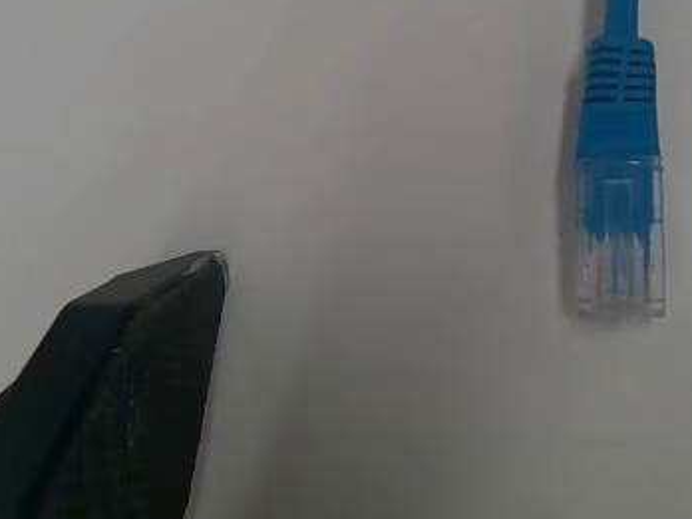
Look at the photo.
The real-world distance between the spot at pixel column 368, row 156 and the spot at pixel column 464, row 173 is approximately 0.014 meters.
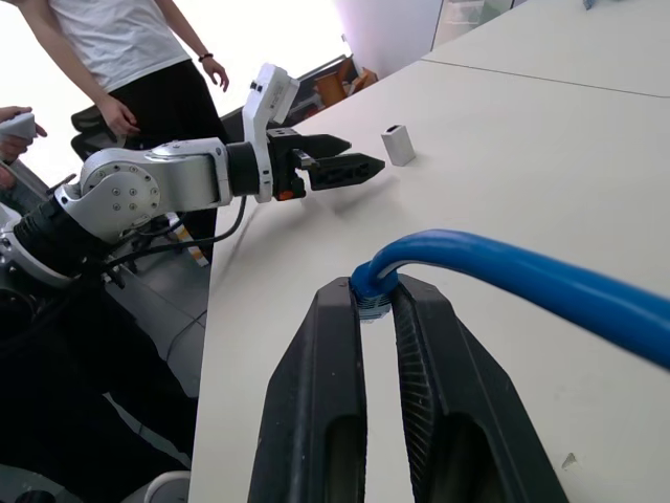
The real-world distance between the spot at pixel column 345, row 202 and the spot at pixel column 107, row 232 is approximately 0.209 meters.
